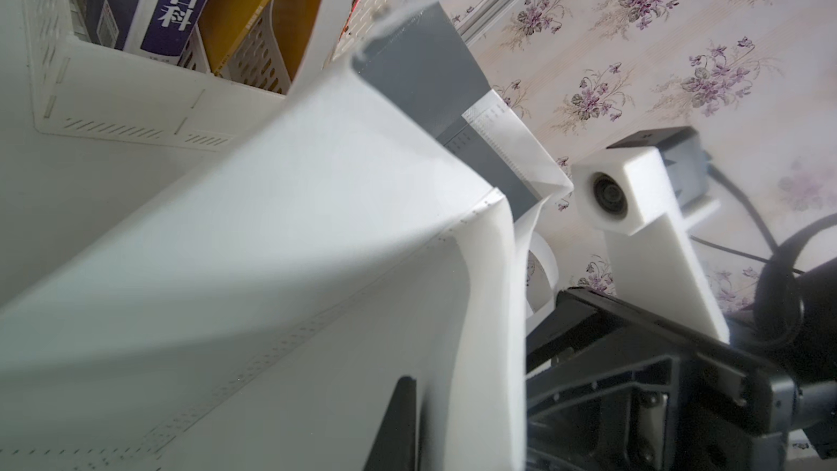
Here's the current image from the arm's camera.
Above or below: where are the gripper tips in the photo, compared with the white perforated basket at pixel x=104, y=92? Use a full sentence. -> The gripper tips appear below the white perforated basket at pixel x=104, y=92 in the photo.
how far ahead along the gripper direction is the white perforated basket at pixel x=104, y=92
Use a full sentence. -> In the pointing direction, the distance still to close between the jaws and the white perforated basket at pixel x=104, y=92 is 192mm.
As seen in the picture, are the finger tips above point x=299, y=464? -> Yes.
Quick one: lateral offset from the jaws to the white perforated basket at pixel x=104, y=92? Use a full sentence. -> Lining my fingers up with the white perforated basket at pixel x=104, y=92 takes a sideways move of 227mm to the left.
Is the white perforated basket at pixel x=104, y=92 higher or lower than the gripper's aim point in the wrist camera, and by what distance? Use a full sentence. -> On the wrist cam picture, the white perforated basket at pixel x=104, y=92 is away from where the fingers aim, vertically, by 30mm up.
